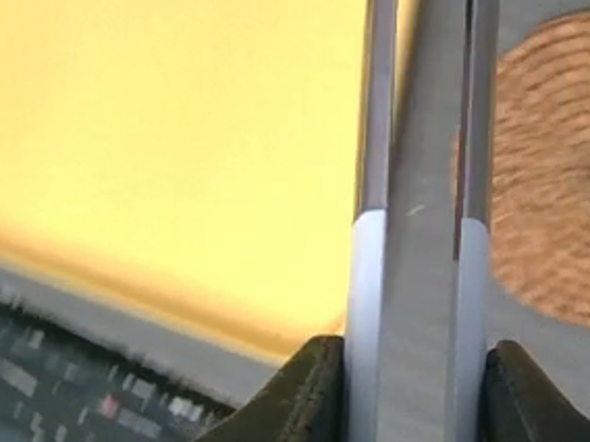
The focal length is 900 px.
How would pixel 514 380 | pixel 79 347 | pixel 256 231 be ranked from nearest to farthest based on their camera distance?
1. pixel 514 380
2. pixel 256 231
3. pixel 79 347

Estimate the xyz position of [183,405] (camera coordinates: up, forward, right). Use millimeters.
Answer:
(-81, 404, -47)

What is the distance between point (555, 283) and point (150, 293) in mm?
179

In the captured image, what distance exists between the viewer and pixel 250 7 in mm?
351

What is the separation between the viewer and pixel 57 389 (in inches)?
17.34

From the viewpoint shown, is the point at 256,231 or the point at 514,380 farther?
the point at 256,231

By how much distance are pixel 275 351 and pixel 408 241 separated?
0.073 meters

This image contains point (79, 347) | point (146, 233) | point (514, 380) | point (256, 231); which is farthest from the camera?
point (79, 347)

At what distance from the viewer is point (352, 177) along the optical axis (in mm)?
339

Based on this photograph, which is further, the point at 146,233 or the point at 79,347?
the point at 79,347

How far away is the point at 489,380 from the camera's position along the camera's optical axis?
0.118 metres

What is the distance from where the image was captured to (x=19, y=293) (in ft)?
1.457

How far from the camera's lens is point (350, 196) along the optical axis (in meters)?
0.341

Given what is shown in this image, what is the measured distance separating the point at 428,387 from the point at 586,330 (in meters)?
0.067

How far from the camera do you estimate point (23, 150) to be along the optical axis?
0.424 meters

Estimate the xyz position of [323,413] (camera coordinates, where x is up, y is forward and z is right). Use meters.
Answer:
(-0.023, 0.109, 0.004)

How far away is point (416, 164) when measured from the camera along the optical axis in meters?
0.327

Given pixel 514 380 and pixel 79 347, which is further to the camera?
pixel 79 347

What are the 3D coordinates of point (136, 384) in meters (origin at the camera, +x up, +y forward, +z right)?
(-0.074, 0.416, -0.069)

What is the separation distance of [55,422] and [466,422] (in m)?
0.360

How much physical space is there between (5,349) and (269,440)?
1.258 feet

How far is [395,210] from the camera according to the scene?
334mm

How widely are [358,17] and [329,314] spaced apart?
0.114m
